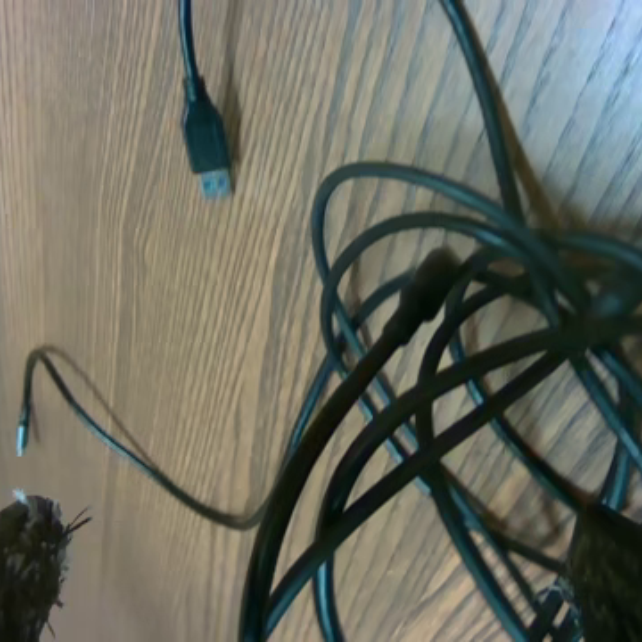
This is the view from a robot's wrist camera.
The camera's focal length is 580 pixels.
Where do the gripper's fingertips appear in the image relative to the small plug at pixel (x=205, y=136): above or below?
Below
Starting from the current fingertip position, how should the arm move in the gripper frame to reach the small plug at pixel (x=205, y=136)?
Left: 4.8 centimeters, then up: 4.2 centimeters, then forward: 16.4 centimeters
